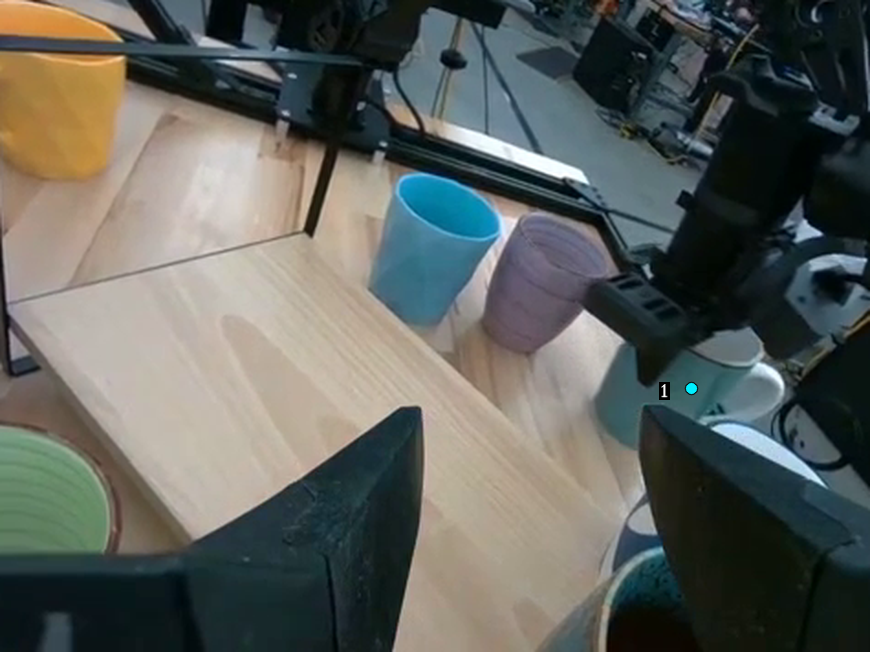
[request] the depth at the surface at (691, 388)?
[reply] 44.9 cm.
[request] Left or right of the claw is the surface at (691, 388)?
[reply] Right.
